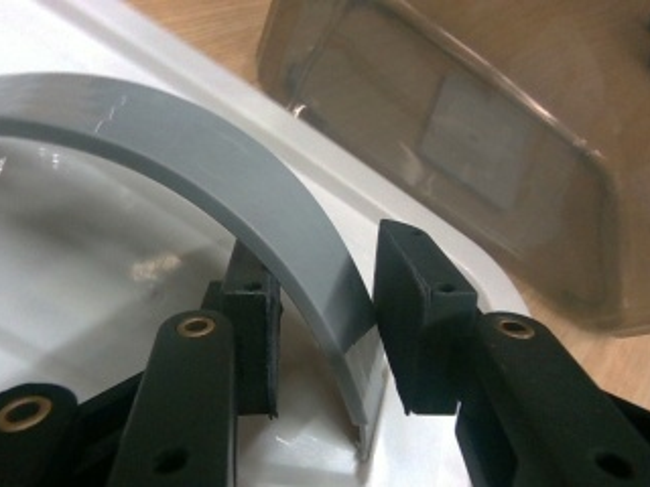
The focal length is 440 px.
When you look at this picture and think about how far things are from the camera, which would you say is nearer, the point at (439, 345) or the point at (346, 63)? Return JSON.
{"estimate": "point at (439, 345)"}
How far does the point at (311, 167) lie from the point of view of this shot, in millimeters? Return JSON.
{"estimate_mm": 163}
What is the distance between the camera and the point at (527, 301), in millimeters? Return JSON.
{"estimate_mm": 183}
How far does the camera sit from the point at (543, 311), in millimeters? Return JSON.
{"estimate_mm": 185}
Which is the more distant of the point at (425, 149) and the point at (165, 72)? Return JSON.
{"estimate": "point at (425, 149)"}
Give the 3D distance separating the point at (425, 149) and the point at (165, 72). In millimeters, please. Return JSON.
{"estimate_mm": 113}
